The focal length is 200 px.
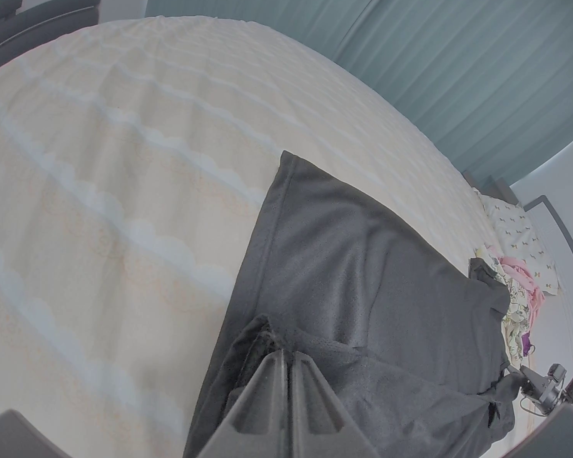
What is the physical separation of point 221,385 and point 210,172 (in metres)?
0.14

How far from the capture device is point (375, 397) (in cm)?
10.2

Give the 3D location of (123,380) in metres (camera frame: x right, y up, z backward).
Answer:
(-0.080, -0.071, -0.063)

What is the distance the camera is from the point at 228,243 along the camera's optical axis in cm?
12.7

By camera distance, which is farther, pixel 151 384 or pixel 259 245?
pixel 259 245

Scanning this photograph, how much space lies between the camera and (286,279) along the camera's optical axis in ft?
0.42

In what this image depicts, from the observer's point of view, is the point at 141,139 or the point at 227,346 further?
the point at 141,139

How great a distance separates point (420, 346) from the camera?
0.15 m

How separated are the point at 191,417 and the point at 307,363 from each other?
0.07 meters

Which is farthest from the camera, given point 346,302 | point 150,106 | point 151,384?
point 150,106

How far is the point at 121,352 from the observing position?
6.9cm

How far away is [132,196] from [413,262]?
27.6cm

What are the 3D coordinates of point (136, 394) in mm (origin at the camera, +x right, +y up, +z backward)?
(-74, -77, -62)

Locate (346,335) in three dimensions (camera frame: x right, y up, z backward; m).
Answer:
(0.040, -0.069, -0.116)

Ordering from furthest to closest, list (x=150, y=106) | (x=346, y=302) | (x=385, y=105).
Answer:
1. (x=385, y=105)
2. (x=150, y=106)
3. (x=346, y=302)

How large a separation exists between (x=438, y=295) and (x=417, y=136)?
0.83m

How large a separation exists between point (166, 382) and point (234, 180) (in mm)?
144

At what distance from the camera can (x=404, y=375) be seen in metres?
0.12

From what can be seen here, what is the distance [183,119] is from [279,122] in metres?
0.12

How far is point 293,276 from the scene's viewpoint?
131 millimetres

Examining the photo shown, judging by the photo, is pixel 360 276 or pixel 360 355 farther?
pixel 360 276

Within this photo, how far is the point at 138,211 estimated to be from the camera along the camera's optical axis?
0.362 ft

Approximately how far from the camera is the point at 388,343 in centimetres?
13.4
